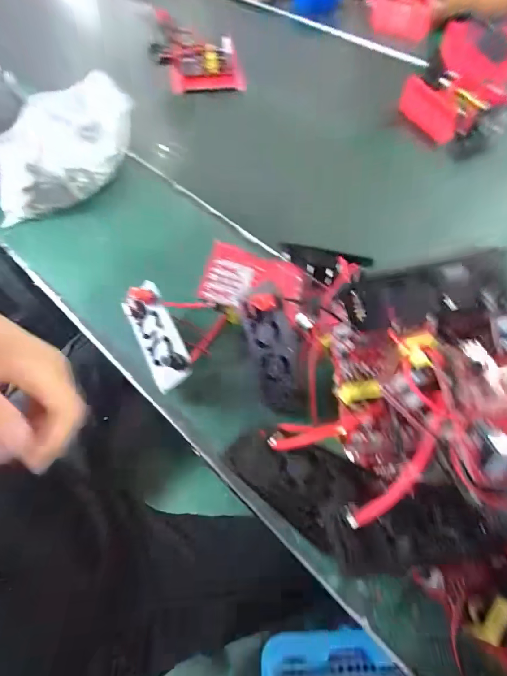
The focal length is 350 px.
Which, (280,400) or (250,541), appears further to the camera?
(250,541)

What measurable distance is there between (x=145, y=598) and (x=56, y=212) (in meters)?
0.594

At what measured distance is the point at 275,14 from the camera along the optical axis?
1141 mm

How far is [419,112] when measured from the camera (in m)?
0.849

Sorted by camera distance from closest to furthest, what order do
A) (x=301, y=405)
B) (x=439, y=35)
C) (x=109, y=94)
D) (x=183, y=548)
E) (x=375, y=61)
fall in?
(x=301, y=405) → (x=183, y=548) → (x=109, y=94) → (x=439, y=35) → (x=375, y=61)

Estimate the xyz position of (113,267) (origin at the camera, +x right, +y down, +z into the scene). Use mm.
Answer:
(-229, -111, 610)

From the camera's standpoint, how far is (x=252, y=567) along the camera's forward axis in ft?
1.562

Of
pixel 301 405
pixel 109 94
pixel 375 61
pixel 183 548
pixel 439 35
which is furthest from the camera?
pixel 375 61

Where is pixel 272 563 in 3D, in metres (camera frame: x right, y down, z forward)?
(0.030, 0.327, 0.481)

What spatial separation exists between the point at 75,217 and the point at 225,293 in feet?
1.112

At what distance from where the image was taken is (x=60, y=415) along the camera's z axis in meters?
0.240

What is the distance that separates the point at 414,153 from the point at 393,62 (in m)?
0.465

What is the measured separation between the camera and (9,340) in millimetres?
249

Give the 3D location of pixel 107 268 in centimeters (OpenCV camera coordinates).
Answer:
(-23.8, -11.0, 61.1)

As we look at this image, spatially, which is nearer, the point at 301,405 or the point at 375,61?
the point at 301,405

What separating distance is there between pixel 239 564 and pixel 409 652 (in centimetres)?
26.0

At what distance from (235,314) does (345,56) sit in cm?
107.8

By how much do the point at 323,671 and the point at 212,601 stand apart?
1.059 ft

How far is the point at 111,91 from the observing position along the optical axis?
60.1 cm

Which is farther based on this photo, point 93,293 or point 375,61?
point 375,61

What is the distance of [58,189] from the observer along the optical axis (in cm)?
60.2

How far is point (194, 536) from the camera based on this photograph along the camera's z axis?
49.6 centimetres

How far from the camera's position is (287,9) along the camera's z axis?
3.675ft
